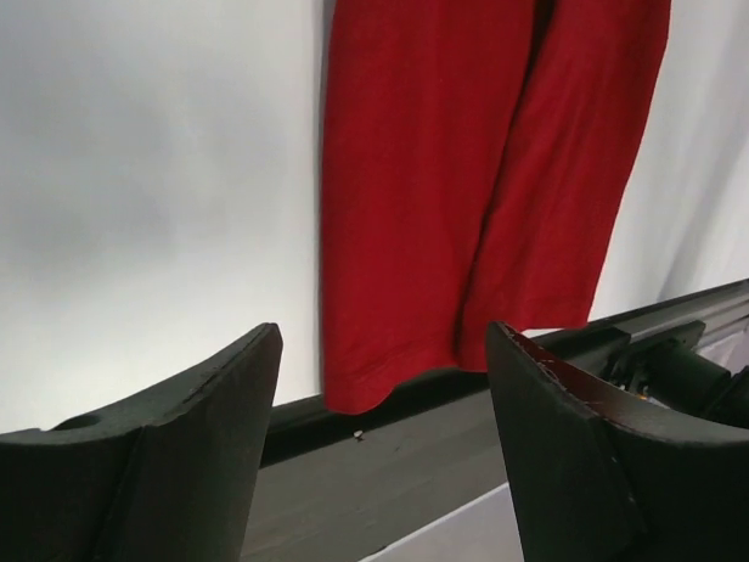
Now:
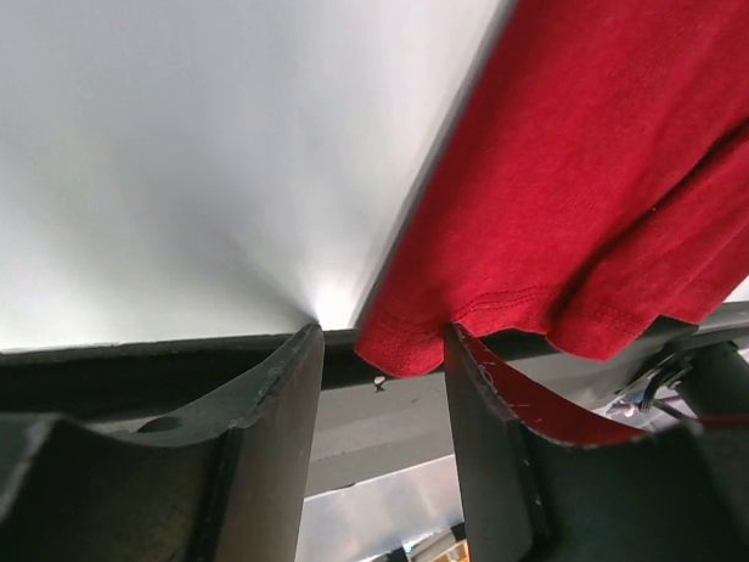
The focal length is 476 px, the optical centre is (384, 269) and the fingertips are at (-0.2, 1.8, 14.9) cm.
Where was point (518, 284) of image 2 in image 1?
[416, 335]
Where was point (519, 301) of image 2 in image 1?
[424, 346]
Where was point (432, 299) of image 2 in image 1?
[352, 356]
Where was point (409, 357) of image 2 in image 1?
[355, 398]
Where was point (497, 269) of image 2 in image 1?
[393, 328]
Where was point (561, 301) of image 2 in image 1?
[453, 339]
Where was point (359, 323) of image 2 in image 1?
[322, 389]
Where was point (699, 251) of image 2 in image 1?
[521, 278]
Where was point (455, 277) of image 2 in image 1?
[363, 339]
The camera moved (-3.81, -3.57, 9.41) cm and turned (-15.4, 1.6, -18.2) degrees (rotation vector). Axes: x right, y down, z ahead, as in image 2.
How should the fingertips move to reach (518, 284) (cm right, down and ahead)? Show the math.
Same point in image 1: (416, 335)
Lens distortion: small
Without the rotation = (416, 335) rotated by (15.4, -1.6, 18.2) degrees = (401, 213)
Shift in x = 401 - 518 = -117 px
Pixels from centre = 401 - 384 = 17 px
Depth = (focal length * move right - pixels from centre * move ahead) / shift = (476 * (-3.81) - 17 * 9.41) / (-117) = (-1813.56 - 159.97) / (-117) = -1973.53 / (-117) = 16.9 cm
Right of the camera = (x - centre x) * depth / focal length = (518 - 384) * 16.9 / 476 = 4.8 cm
Down from the camera = (y - centre y) * depth / focal length = (284 - 269) * 16.9 / 476 = 0.5 cm
From the fingertips = (right, down, depth) - fingertips = (4.8, 0.5, 16.9) - (-0.2, 1.8, 14.9) = (5.0, -1.3, 2.0) cm
Between the fingers? no
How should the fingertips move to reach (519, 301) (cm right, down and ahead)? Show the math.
Same point in image 1: (424, 346)
Lens distortion: small
Without the rotation = (424, 346) rotated by (15.4, -1.6, 18.2) degrees = (405, 226)
Shift in x = 405 - 519 = -114 px
Pixels from centre = 405 - 384 = 21 px
Depth = (focal length * move right - pixels from centre * move ahead) / shift = (476 * (-3.81) - 21 * 9.41) / (-114) = (-1813.56 - 197.61) / (-114) = -2011.17 / (-114) = 17.6 cm
Right of the camera = (x - centre x) * depth / focal length = (519 - 384) * 17.6 / 476 = 5.0 cm
Down from the camera = (y - centre y) * depth / focal length = (301 - 269) * 17.6 / 476 = 1.2 cm
From the fingertips = (right, down, depth) - fingertips = (5.0, 1.2, 17.6) - (-0.2, 1.8, 14.9) = (5.2, -0.6, 2.7) cm
Between the fingers? no
